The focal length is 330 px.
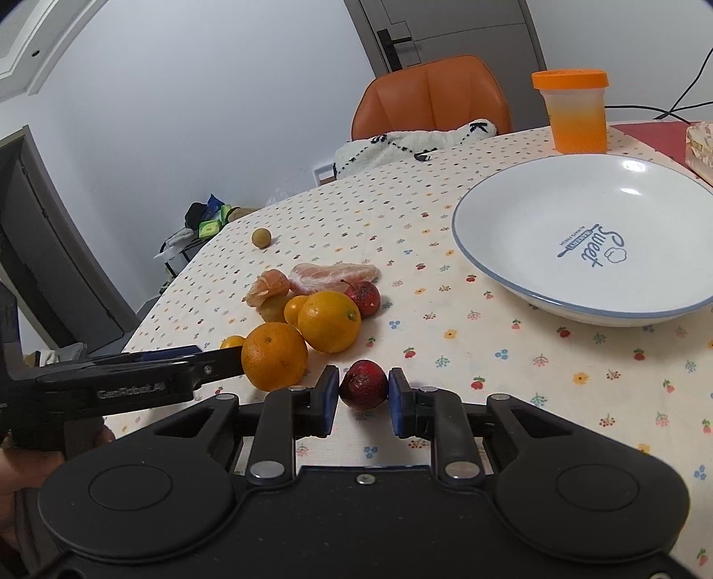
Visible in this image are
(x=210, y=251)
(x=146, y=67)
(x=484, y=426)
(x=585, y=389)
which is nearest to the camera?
(x=484, y=426)

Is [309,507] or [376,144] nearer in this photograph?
[309,507]

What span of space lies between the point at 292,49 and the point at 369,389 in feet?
5.886

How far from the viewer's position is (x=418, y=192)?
380 mm

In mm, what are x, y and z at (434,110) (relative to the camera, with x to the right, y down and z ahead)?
(198, -537, 853)

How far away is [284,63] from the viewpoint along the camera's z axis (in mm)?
1375

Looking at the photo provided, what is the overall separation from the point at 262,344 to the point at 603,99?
0.444 metres

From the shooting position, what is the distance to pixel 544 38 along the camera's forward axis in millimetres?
1083

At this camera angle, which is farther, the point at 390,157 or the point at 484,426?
the point at 390,157

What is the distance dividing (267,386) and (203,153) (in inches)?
77.27

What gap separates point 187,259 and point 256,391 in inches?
85.84

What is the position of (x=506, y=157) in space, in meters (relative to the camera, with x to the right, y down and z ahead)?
(0.182, -0.178, 0.382)

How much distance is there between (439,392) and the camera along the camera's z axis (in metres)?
0.099

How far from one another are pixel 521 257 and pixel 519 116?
1677 millimetres

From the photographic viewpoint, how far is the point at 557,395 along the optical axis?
133mm

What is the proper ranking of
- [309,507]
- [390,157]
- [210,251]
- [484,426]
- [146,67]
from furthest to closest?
[146,67]
[390,157]
[210,251]
[484,426]
[309,507]

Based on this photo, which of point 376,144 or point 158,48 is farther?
point 158,48

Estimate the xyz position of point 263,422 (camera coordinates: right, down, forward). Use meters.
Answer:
(-0.025, 0.032, 0.075)

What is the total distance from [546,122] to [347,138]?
1088 mm

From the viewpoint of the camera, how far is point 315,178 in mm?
1740

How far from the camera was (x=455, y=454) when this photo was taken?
0.208 ft

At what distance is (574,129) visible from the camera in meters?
0.309

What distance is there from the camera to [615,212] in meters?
0.203
